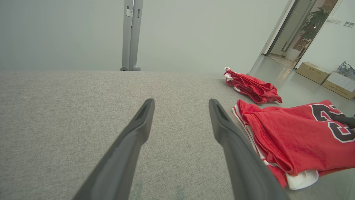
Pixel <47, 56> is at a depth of 0.485 metres.
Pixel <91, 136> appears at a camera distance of 0.175 metres.
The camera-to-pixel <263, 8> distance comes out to 0.730 metres.
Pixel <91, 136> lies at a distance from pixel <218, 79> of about 0.393 metres.
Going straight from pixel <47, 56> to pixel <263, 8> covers 1.054 metres.
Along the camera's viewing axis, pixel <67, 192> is 0.124 metres out.
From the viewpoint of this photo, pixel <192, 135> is 0.226 metres away.
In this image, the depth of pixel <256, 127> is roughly 0.246 metres.
